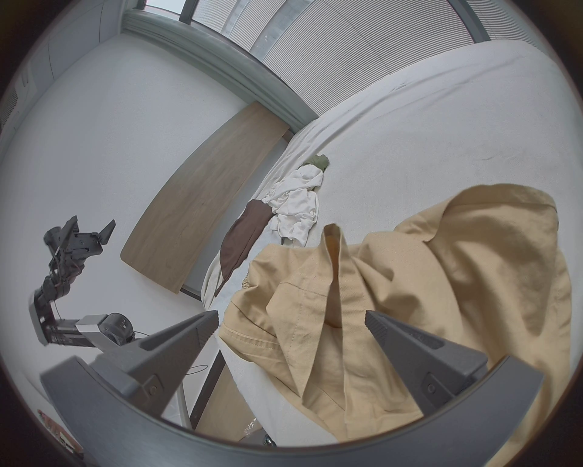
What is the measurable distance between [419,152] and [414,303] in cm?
27.8

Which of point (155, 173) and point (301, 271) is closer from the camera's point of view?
point (301, 271)

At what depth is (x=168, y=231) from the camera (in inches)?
28.45

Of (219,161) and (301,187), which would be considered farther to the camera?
(219,161)

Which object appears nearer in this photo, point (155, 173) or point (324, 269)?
point (324, 269)

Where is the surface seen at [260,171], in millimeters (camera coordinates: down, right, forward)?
(-473, -227, 1121)

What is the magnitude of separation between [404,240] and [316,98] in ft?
4.61

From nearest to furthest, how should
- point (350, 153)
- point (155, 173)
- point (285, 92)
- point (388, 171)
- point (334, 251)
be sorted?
1. point (334, 251)
2. point (388, 171)
3. point (350, 153)
4. point (155, 173)
5. point (285, 92)

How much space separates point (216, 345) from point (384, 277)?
1231mm

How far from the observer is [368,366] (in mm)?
82

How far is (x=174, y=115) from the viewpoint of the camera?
2.514 feet

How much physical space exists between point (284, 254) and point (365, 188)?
196 millimetres

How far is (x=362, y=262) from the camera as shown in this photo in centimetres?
13.0

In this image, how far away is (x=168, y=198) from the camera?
732 mm

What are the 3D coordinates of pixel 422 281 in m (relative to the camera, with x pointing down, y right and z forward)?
(0.027, 0.077, 0.073)

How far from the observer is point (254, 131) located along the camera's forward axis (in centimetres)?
105.2

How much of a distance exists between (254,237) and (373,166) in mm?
365

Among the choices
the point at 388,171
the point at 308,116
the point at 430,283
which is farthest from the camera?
the point at 308,116

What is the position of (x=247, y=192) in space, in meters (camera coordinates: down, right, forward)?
(-0.288, -0.302, 1.041)

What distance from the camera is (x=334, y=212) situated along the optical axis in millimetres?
312

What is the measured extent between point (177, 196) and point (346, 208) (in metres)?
0.90

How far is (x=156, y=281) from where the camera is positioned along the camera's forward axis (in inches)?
26.17

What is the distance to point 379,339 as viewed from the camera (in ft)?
0.23
